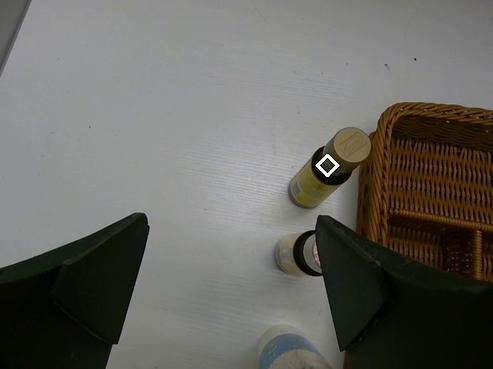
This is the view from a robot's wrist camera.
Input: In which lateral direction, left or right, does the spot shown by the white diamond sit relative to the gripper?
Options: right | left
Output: right
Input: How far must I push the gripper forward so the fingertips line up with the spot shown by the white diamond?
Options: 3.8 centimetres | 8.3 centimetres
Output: 8.3 centimetres
